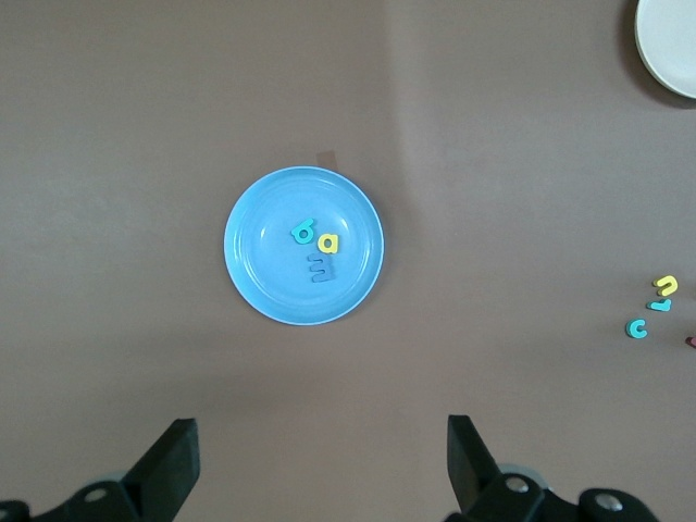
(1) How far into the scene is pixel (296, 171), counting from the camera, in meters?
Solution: 0.522 m.
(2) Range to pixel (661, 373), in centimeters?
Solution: 56.2 cm.
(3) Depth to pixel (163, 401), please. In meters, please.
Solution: 0.556 m.
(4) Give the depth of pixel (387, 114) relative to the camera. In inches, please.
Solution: 21.2 in.
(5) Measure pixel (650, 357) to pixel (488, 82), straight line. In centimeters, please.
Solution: 42.4 cm.
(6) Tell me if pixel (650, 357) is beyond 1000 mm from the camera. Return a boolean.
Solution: False
